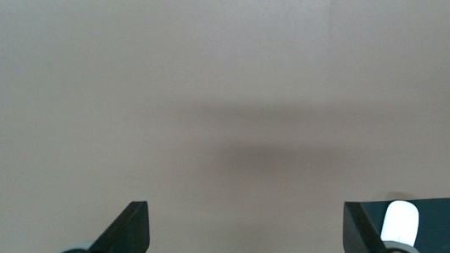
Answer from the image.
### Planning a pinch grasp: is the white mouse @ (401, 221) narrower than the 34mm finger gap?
no

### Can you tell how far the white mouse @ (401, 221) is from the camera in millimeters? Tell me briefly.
570mm from the camera.

